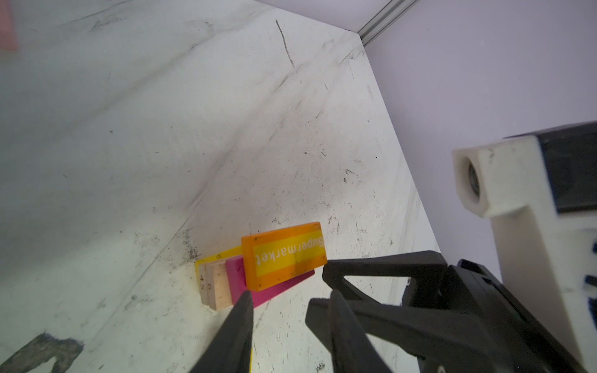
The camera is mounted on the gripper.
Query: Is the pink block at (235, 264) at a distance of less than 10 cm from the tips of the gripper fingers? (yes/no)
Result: Yes.
